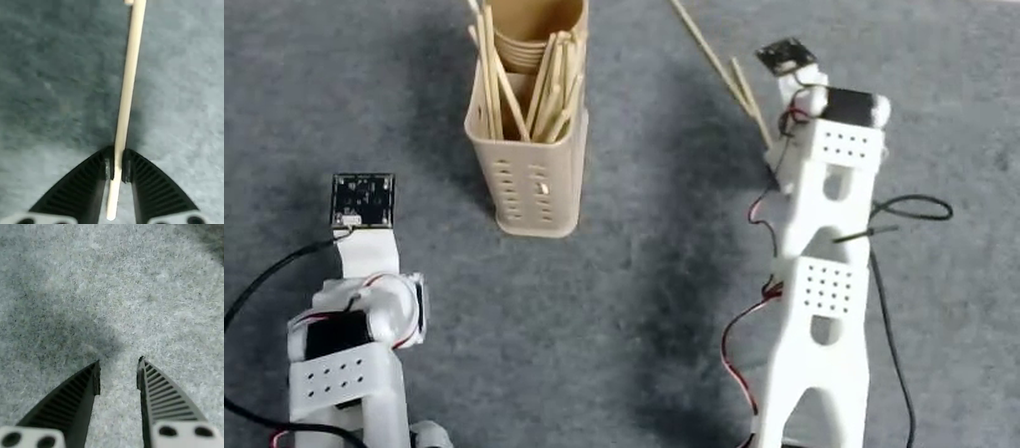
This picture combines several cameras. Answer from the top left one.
i need the depth for the point at (37, 99)
Measure in cm. Just the number.
11.2

Estimate how far from the lens the pale tan chopstick near (127, 84) is. Measure in cm. Just the number.
10.6

Quick one: depth of the point at (6, 35) (cm)? Just the number.
10.4

Please tell me the depth of the point at (121, 12) as seen from the camera. Measure in cm. Just the number.
9.9

